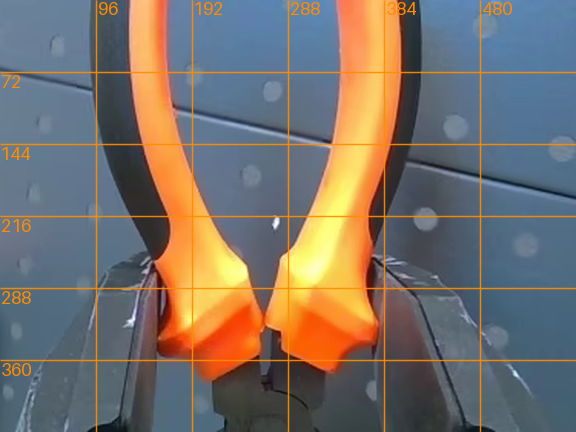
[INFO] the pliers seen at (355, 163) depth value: 4.8in
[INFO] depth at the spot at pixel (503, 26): 6.4in
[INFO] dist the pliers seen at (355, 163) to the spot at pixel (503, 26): 2.7in
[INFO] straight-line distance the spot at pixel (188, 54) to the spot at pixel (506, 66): 3.5in
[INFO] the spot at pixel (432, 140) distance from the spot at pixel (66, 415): 4.7in
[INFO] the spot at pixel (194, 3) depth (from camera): 7.2in
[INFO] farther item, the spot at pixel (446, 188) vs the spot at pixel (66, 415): The spot at pixel (446, 188)
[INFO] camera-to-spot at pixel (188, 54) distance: 7.2in
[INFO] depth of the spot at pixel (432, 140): 6.6in
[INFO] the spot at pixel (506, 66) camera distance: 6.3in
